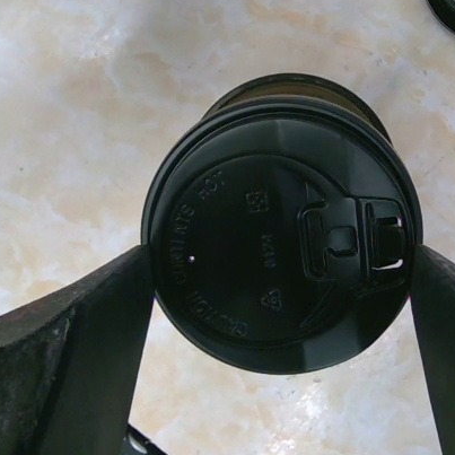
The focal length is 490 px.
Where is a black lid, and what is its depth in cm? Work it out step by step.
Pixel: (282, 217)
Opposite edges: (249, 101), (317, 368)
Apparent size = sqrt((317 - 249)^2 + (368 - 101)^2) = 276 px
Real size ≈ 8.3 cm
Depth = focal length * real size / apparent size = 490 * 8.3 / 276 = 14.7 cm
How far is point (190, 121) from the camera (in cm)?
29.2
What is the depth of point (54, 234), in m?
0.29
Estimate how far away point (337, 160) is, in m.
0.14
